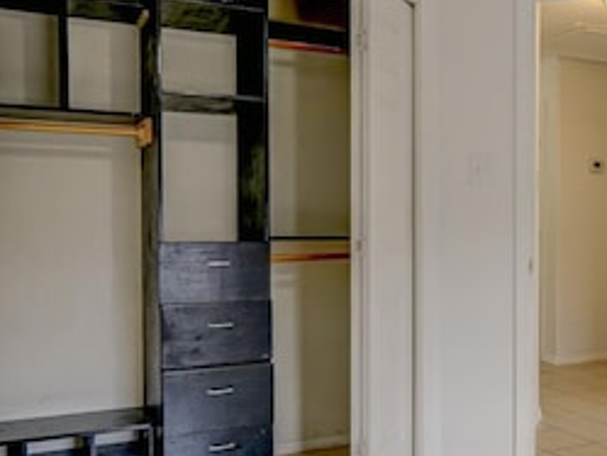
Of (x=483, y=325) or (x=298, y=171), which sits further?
(x=298, y=171)

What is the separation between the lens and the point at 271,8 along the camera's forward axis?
356 cm

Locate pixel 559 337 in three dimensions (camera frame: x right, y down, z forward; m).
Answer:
(2.18, 0.93, 5.80)

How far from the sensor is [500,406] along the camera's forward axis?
304 cm

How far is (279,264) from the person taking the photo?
367 centimetres

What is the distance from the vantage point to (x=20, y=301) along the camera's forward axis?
333 centimetres

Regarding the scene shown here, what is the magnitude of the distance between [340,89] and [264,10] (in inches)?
27.1

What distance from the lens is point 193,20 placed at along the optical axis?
3351 millimetres

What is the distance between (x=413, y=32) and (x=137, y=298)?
5.70 feet

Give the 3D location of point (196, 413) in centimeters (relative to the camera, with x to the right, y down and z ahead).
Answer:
(-43, 77, 309)

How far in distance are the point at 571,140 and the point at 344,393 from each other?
11.0 feet

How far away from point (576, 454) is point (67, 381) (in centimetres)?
246

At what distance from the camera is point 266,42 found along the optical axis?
3278mm

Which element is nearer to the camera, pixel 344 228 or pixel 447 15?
pixel 447 15

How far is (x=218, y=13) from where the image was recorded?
3289mm

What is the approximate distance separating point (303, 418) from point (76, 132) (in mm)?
1742

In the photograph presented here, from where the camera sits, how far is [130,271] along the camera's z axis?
3.45 metres

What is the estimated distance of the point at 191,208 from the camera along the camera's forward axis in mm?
3497

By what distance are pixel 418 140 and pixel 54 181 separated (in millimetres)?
1592

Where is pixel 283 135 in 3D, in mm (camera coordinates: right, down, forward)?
(-77, -466, 3699)
